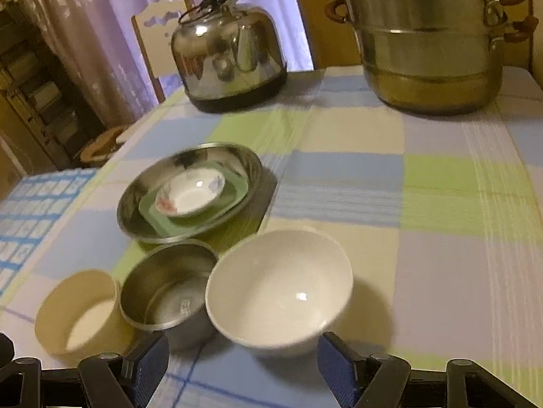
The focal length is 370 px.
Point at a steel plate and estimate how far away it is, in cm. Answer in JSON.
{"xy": [144, 224], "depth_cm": 50.4}
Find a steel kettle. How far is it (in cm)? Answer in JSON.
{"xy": [229, 54], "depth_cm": 62.8}
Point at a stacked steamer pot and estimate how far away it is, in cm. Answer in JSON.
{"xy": [429, 34], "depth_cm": 41.2}
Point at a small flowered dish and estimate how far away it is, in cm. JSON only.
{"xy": [189, 194], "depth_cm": 53.5}
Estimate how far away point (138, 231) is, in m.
0.486
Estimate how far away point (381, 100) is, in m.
0.586
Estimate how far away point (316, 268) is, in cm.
32.2
